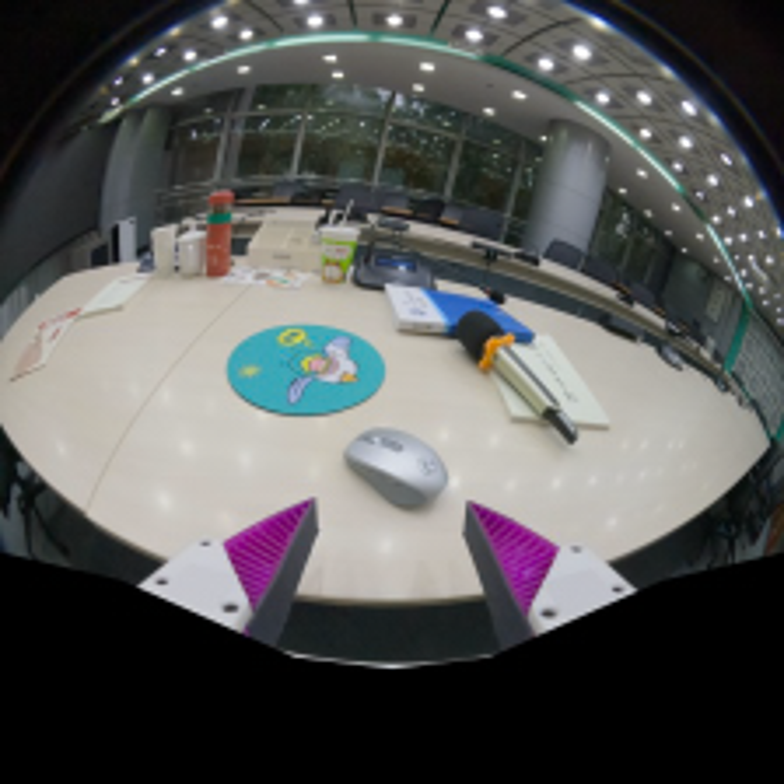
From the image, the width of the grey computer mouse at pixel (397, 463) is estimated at 6.1 cm.
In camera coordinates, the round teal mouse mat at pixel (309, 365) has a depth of 40.1 cm.
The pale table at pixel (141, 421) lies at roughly 26.1 cm from the camera.
